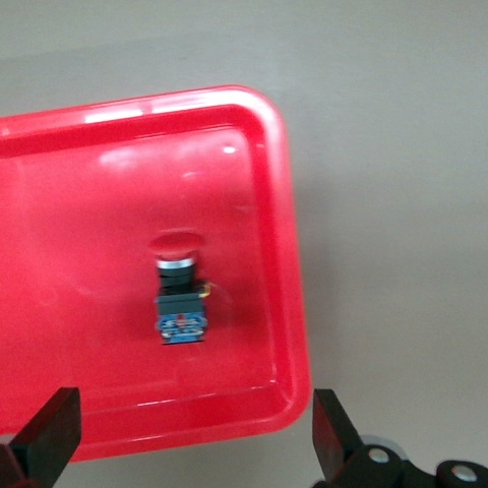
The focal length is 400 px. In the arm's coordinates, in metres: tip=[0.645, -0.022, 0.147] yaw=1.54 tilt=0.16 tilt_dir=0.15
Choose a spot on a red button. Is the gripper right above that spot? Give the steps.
Red button: at (181, 296)
Spot straight below the gripper: (203, 291)
Error right in the picture: about -0.016 m
Error up in the picture: about -0.001 m
Picture right, in the arm's axes = (cos(yaw), sin(yaw)) = (cos(1.54), sin(1.54)) = (0.031, 1.000)
Picture up, in the arm's axes = (-sin(yaw), cos(yaw)) = (-1.000, 0.031)
Move = error right * picture right + error up * picture up = -0.016 * (0.031, 1.000) + (-0.001) * (-1.000, 0.031) = (0.001, -0.016) m
Goal = tip + move = (0.645, -0.022) + (0.001, -0.016) = (0.646, -0.038) m
Distance to move = sqrt(0.001^2 + (-0.016)^2) = 0.016 m
Lined up (within 0.02 m)? 0.016 < 0.02, so yes
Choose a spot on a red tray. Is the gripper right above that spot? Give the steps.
Red tray: at (16, 203)
Spot straight below the gripper: (203, 291)
Error right in the picture: about -0.138 m
Error up in the picture: about 0.064 m
Picture right, in the arm's axes = (cos(yaw), sin(yaw)) = (cos(1.54), sin(1.54)) = (0.031, 1.000)
Picture up, in the arm's axes = (-sin(yaw), cos(yaw)) = (-1.000, 0.031)
Move = error right * picture right + error up * picture up = -0.138 * (0.031, 1.000) + 0.064 * (-1.000, 0.031) = (-0.068, -0.136) m
Goal = tip + move = (0.645, -0.022) + (-0.068, -0.136) = (0.577, -0.158) m
Distance to move = sqrt((-0.068)^2 + (-0.136)^2) = 0.152 m
Lined up (within 0.02 m)? 0.152 >= 0.02, so no
